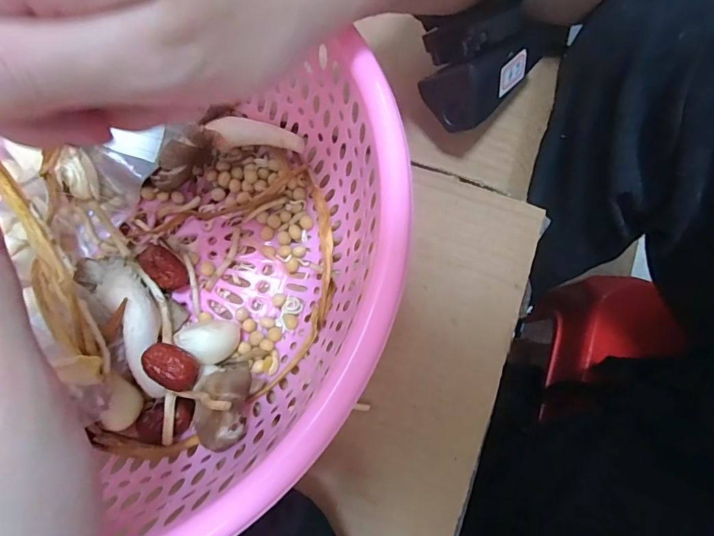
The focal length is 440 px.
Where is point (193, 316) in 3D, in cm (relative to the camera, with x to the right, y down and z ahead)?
(-8.5, 2.5, 23.0)

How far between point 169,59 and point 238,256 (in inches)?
5.35

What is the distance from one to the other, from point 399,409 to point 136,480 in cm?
12.1

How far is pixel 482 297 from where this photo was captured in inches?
9.10

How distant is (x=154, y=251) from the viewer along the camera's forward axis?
0.217 m

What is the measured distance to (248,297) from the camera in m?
0.235

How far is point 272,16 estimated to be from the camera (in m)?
0.124

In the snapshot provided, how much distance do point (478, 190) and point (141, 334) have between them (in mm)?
184

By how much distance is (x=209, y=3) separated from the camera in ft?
0.367

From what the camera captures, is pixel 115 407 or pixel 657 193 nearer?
pixel 115 407

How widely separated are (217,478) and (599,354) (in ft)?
1.625

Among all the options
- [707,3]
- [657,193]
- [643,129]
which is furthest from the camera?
[657,193]

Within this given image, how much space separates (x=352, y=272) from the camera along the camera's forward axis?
199 millimetres

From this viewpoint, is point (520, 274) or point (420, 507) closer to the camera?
point (420, 507)

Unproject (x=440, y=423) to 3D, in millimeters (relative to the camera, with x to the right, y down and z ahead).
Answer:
(41, 77, 220)

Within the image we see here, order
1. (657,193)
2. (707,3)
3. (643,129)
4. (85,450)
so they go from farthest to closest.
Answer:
(657,193)
(643,129)
(707,3)
(85,450)

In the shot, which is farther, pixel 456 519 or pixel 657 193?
pixel 657 193

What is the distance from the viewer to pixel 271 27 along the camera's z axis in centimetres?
12.5

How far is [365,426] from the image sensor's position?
21.9 cm

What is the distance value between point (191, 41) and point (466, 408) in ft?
0.634

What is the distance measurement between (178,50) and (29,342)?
9.0cm

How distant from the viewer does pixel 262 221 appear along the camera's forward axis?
0.789 ft

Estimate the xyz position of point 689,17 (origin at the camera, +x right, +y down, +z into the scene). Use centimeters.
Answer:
(14.9, -11.3, 20.0)
